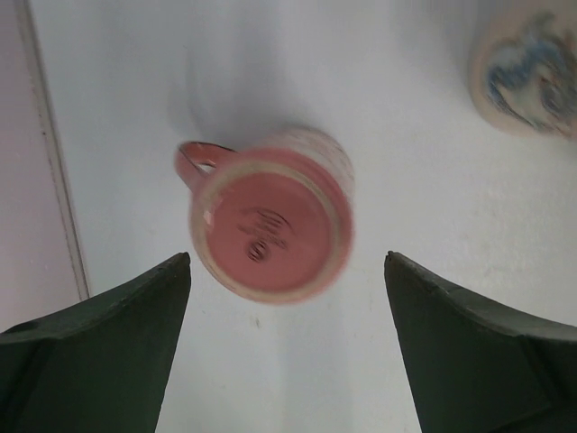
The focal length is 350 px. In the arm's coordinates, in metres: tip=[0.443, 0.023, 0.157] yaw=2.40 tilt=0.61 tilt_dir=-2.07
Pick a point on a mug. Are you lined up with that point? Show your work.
Mug: pixel (271, 216)
Where the gripper would land if lowered vertically: (295, 242)
Error right in the picture ~ -0.011 m
Error up in the picture ~ 0.013 m
Picture right, in the arm's axes = (cos(yaw), sin(yaw)) = (cos(2.40), sin(2.40)) = (-0.737, 0.675)
Picture up, in the arm's axes = (-sin(yaw), cos(yaw)) = (-0.675, -0.737)
Move = error right * picture right + error up * picture up = -0.011 * (-0.737, 0.675) + 0.013 * (-0.675, -0.737) = (-0.001, -0.017) m
New position = tip + move = (0.443, 0.023) + (-0.001, -0.017) = (0.442, 0.006) m
Distance to move = sqrt((-0.001)**2 + (-0.017)**2) = 0.017 m
Lined up (within 0.02 m)? 0.017 < 0.02, so yes
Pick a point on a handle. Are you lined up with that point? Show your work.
Handle: pixel (193, 155)
Where the gripper would land if lowered vertically: (295, 242)
Error right in the picture ~ -0.080 m
Error up in the picture ~ 0.034 m
Picture right, in the arm's axes = (cos(yaw), sin(yaw)) = (cos(2.40), sin(2.40)) = (-0.737, 0.675)
Picture up, in the arm's axes = (-sin(yaw), cos(yaw)) = (-0.675, -0.737)
Move = error right * picture right + error up * picture up = -0.080 * (-0.737, 0.675) + 0.034 * (-0.675, -0.737) = (0.036, -0.079) m
New position = tip + move = (0.443, 0.023) + (0.036, -0.079) = (0.479, -0.056) m
Distance to move = sqrt(0.036**2 + (-0.079)**2) = 0.087 m
Lined up (within 0.02 m)? 0.087 >= 0.02, so no
